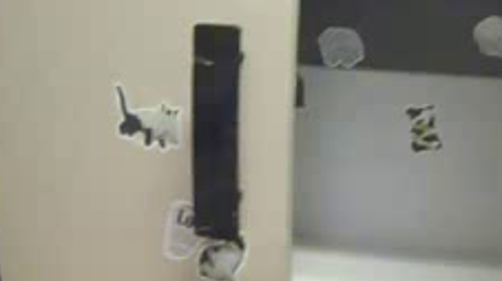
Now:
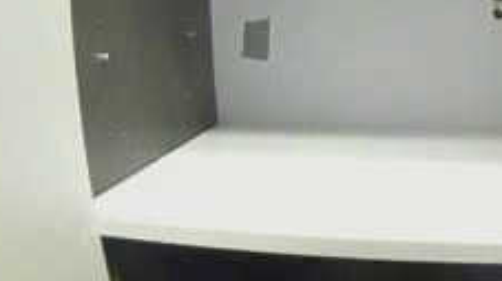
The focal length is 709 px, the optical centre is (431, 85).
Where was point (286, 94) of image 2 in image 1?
hidden
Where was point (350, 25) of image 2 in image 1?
hidden
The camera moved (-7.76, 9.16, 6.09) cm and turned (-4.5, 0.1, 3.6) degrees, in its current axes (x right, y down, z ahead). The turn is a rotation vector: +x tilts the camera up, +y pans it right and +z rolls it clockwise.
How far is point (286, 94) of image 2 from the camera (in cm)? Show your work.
In image 1: hidden, so can't triangulate
Depth by eye ≈ 70.8 cm
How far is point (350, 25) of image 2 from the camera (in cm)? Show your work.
In image 1: hidden, so can't triangulate
Depth by eye ≈ 68.5 cm
